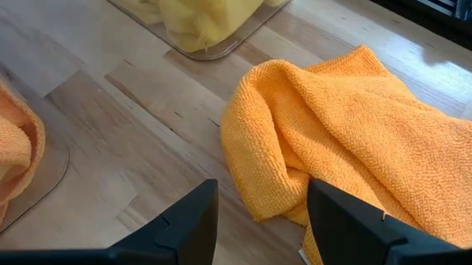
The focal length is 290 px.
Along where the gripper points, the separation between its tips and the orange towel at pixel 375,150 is 60 mm.
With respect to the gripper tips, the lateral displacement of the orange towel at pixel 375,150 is 72 mm right.
